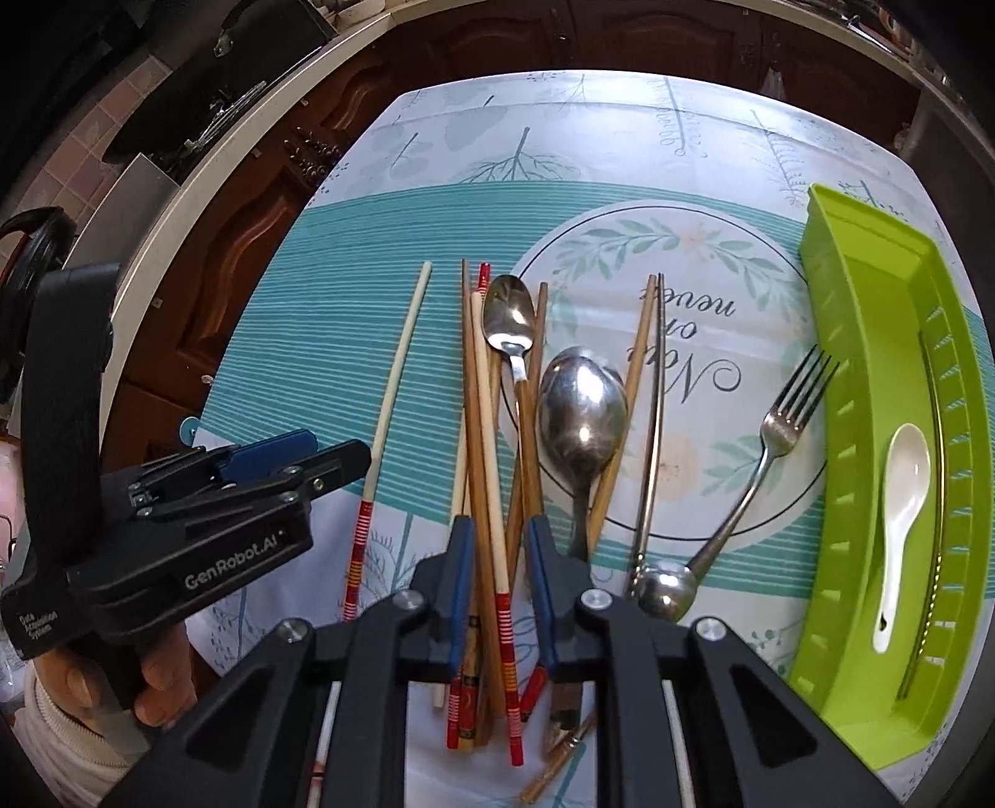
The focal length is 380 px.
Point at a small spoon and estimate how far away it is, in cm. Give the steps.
Location: (510, 317)
Endpoints: (482, 328), (533, 330)
Apparent size = sqrt((533 - 482)**2 + (330 - 328)**2) = 51 px
True size ~ 2.6 cm
Distance = focal length * true size / apparent size = 380 * 2.6 / 51 = 19.4 cm
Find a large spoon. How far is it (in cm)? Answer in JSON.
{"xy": [582, 404], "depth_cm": 16.2}
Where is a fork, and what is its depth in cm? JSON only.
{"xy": [772, 436], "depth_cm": 14.5}
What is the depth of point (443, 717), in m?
0.148
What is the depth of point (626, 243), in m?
0.193
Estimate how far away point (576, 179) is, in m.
0.218
